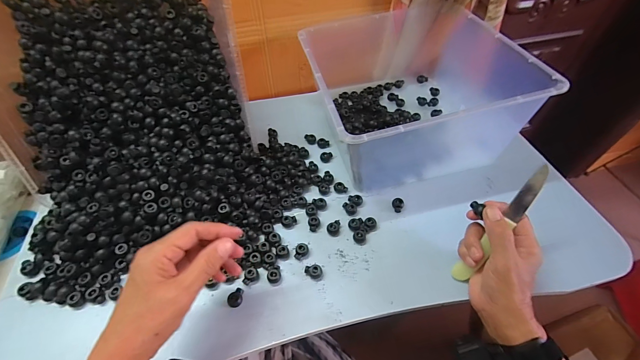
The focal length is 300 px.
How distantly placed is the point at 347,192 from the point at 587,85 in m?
1.34

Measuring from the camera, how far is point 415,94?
2.005 feet

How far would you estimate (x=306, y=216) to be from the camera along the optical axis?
17.39 inches

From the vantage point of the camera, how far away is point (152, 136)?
1.337 feet

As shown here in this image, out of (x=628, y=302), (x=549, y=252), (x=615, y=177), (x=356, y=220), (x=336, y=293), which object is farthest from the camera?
(x=615, y=177)

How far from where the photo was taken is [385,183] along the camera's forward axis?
1.554ft

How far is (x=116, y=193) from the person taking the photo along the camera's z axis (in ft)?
1.30

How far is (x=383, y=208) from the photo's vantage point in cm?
45.2

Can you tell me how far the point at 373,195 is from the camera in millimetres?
469

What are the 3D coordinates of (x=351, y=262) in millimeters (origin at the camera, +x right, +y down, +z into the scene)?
(42, 111, 398)

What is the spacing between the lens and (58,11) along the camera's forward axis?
40.1cm

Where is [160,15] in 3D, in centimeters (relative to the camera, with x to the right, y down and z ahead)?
(-24.2, -25.0, 44.9)

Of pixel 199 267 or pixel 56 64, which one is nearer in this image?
pixel 199 267

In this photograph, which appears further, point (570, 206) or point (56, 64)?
point (570, 206)

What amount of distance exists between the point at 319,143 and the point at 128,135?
11.52 inches

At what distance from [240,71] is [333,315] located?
0.34 meters

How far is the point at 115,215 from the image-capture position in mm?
389

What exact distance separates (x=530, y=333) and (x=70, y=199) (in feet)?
1.86

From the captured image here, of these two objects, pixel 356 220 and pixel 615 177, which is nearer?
pixel 356 220

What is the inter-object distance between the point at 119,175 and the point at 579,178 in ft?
6.30

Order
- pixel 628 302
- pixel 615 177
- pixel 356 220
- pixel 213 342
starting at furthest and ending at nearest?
pixel 615 177 > pixel 628 302 > pixel 356 220 > pixel 213 342

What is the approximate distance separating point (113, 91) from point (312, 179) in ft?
0.99

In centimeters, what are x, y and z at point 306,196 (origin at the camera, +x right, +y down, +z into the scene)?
(-2.1, 2.6, 46.1)
